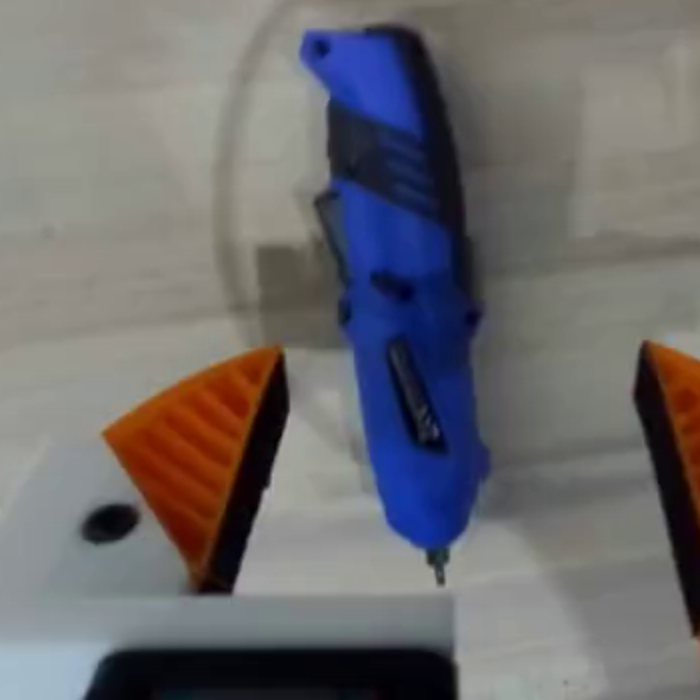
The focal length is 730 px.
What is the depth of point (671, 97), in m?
0.296
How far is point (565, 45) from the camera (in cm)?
28.7
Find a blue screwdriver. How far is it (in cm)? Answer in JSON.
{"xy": [391, 201], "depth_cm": 26.1}
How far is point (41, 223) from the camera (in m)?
0.288
